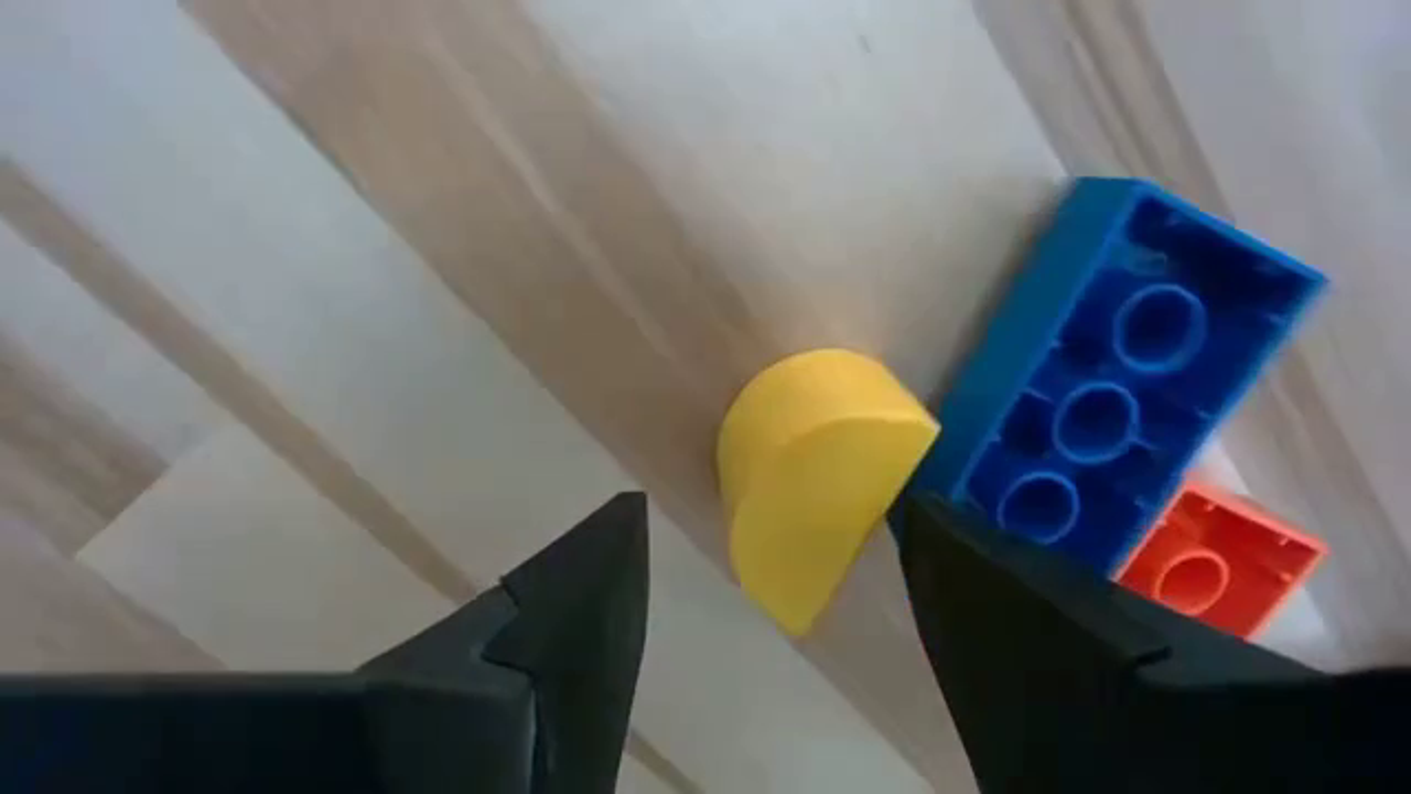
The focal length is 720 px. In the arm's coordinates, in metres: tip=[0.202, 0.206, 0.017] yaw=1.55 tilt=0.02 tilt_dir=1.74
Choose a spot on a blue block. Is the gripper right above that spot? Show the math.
Blue block: at (1149, 312)
Spot straight below the gripper: (786, 523)
Offset right in the picture ~ 0.052 m
Offset up in the picture ~ 0.032 m
Picture right, in the arm's axes = (cos(yaw), sin(yaw)) = (cos(1.55), sin(1.55)) = (0.021, 1.000)
Picture up, in the arm's axes = (-sin(yaw), cos(yaw)) = (-1.000, 0.021)
Move = offset right * picture right + offset up * picture up = 0.052 * (0.021, 1.000) + 0.032 * (-1.000, 0.021) = (-0.031, 0.053) m
New position = tip + move = (0.202, 0.206) + (-0.031, 0.053) = (0.171, 0.259) m
Length of the move = sqrt((-0.031)**2 + 0.053**2) = 0.061 m
Lined up (within 0.02 m)? 0.061 >= 0.02, so no
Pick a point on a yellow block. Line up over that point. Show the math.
Yellow block: at (830, 431)
Spot straight below the gripper: (786, 523)
Offset right in the picture ~ 0.005 m
Offset up in the picture ~ 0.016 m
Picture right, in the arm's axes = (cos(yaw), sin(yaw)) = (cos(1.55), sin(1.55)) = (0.021, 1.000)
Picture up, in the arm's axes = (-sin(yaw), cos(yaw)) = (-1.000, 0.021)
Move = offset right * picture right + offset up * picture up = 0.005 * (0.021, 1.000) + 0.016 * (-1.000, 0.021) = (-0.016, 0.005) m
New position = tip + move = (0.202, 0.206) + (-0.016, 0.005) = (0.186, 0.211) m
Length of the move = sqrt((-0.016)**2 + 0.005**2) = 0.017 m
Lined up already (within 0.02 m)? 0.017 < 0.02, so yes
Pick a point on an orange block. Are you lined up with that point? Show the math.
Orange block: at (1222, 561)
Spot straight below the gripper: (786, 523)
Offset right in the picture ~ 0.071 m
Offset up in the picture ~ -0.009 m
Picture right, in the arm's axes = (cos(yaw), sin(yaw)) = (cos(1.55), sin(1.55)) = (0.021, 1.000)
Picture up, in the arm's axes = (-sin(yaw), cos(yaw)) = (-1.000, 0.021)
Move = offset right * picture right + offset up * picture up = 0.071 * (0.021, 1.000) + (-0.009) * (-1.000, 0.021) = (0.010, 0.071) m
New position = tip + move = (0.202, 0.206) + (0.010, 0.071) = (0.212, 0.277) m
Length of the move = sqrt(0.010**2 + 0.071**2) = 0.072 m
Lined up (within 0.02 m)? 0.072 >= 0.02, so no
